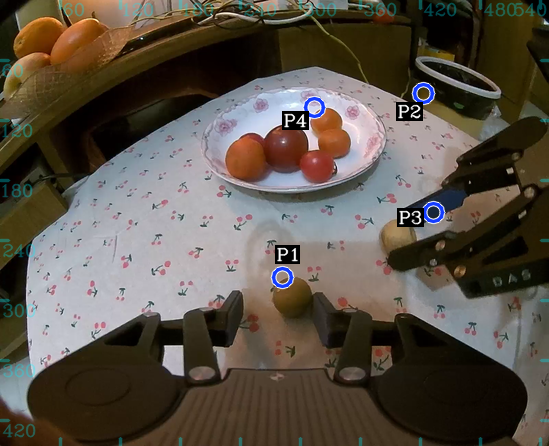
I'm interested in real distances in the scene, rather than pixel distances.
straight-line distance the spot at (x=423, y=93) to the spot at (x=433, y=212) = 57 cm
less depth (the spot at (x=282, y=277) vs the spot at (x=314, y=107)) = the spot at (x=282, y=277)
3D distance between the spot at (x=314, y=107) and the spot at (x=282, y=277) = 21 cm
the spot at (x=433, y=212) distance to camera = 16 cm
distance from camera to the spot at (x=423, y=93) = 51 cm
